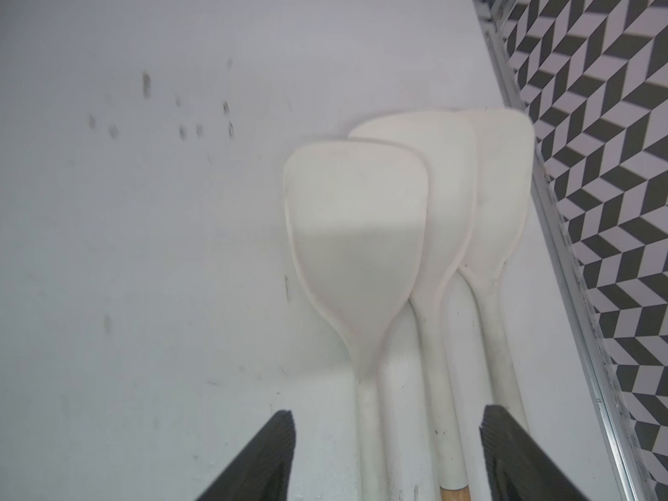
real distance the point at x=522, y=482 to the table seen at x=123, y=259: 22.1 centimetres
sensor-to-table seen at x=123, y=259 distance: 18.9 centimetres
additional distance the point at x=196, y=215 beyond the point at x=522, y=482: 14.4 centimetres
the point at x=252, y=346 depth value: 18.3 centimetres
the point at x=517, y=36 depth value: 34.4 centimetres
measured distance the point at x=517, y=36 to the point at x=289, y=98: 31.8 centimetres
farther from lens, the point at x=289, y=98 or the point at x=34, y=267: the point at x=289, y=98
